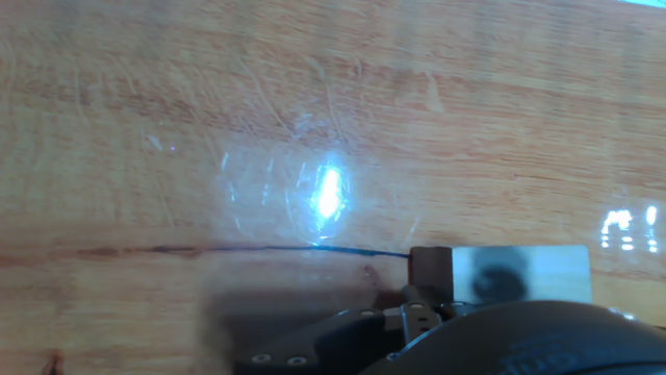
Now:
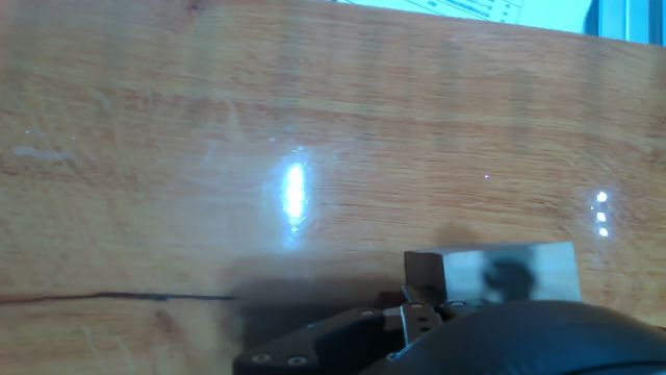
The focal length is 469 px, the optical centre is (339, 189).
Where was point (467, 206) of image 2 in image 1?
[650, 185]
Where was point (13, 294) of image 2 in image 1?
[237, 242]
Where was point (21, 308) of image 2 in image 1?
[244, 256]
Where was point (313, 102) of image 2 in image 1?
[507, 78]
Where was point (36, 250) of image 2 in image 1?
[259, 203]
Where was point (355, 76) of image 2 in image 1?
[545, 54]
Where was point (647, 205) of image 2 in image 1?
out of view
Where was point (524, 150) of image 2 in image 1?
out of view
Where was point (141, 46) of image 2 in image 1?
[351, 18]
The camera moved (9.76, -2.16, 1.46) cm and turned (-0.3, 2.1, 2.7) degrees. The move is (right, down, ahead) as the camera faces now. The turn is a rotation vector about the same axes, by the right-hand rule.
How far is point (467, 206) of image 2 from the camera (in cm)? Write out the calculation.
In image 1: (650, 185)
Lens distortion: small
Without the rotation = (650, 185) rotated by (0.3, -2.1, -2.7) degrees = (625, 169)
Shift in x = 625 - 467 = 158 px
Pixels from centre = 625 - 339 = 286 px
Depth = (focal length · move right - pixels from centre · move ahead) / shift = (469 · 9.76 - 286 · 1.46) / 158 = (4577.44 - 417.56) / 158 = 4159.88 / 158 = 26.3 cm
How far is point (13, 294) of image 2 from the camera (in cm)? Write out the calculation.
In image 1: (237, 242)
Lens distortion: small
Without the rotation = (237, 242) rotated by (0.3, -2.1, -2.7) degrees = (222, 245)
Shift in x = 222 - 13 = 209 px
Pixels from centre = 222 - 339 = -117 px
Depth = (focal length · move right - pixels from centre · move ahead) / shift = (469 · 9.76 - (-117) · 1.46) / 209 = (4577.44 - (-170.82)) / 209 = 4748.26 / 209 = 22.7 cm
